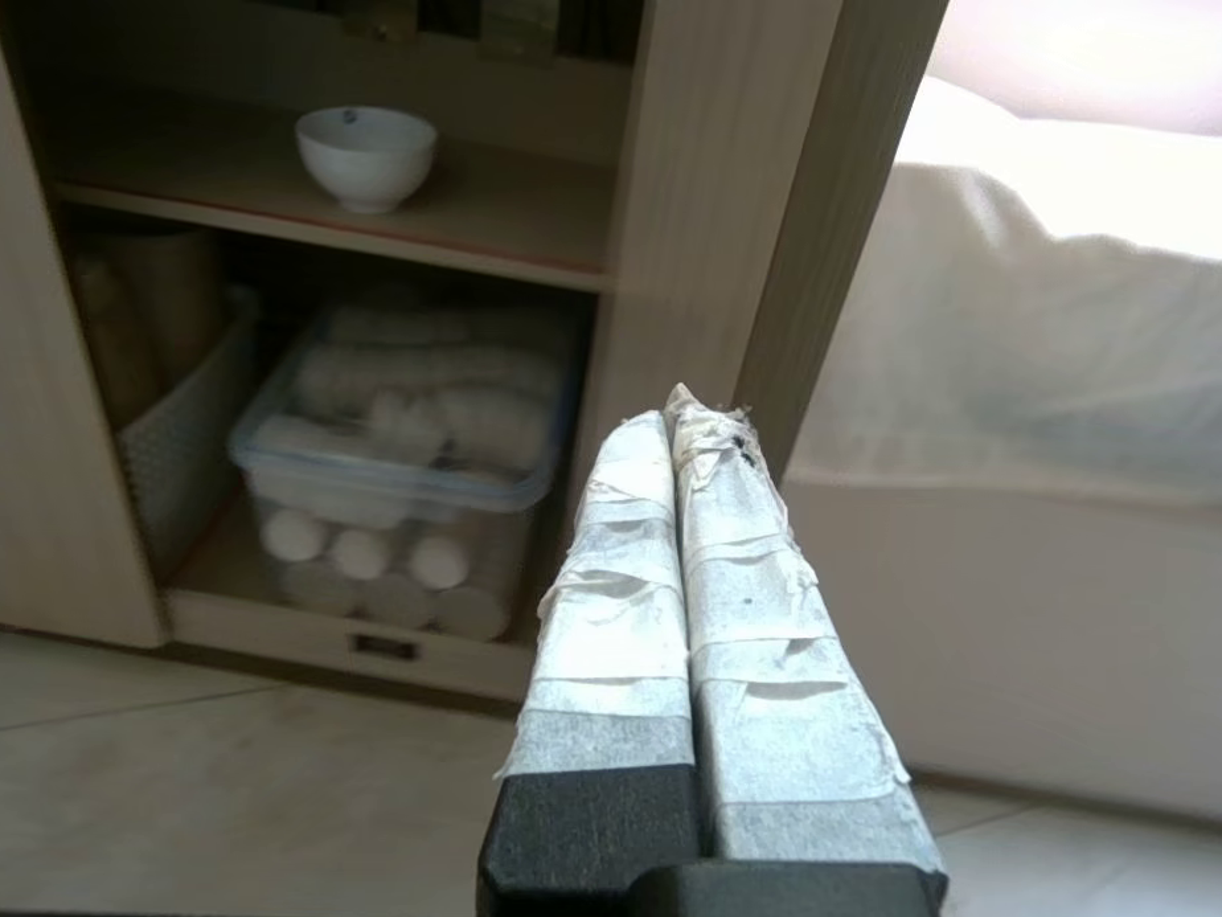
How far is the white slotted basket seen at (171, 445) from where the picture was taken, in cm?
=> 88.3cm from the camera.
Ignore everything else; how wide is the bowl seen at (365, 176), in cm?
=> Just about 10.7cm.
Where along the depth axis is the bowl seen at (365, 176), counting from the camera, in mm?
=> Roughly 703mm from the viewpoint.
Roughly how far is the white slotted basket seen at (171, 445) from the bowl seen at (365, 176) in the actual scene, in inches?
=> ~14.9in
